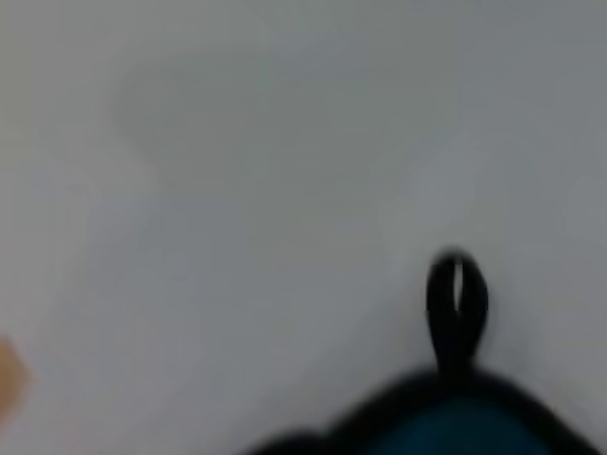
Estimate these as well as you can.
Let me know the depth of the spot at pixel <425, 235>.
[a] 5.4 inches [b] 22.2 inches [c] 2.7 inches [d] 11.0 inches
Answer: [d]
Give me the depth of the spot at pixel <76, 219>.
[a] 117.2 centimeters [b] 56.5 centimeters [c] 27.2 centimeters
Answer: [c]
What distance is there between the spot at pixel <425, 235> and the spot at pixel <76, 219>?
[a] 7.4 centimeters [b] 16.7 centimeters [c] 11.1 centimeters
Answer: [c]
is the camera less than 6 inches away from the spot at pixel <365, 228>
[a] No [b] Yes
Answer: [a]
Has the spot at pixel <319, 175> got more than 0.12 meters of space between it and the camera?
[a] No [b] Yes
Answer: [b]
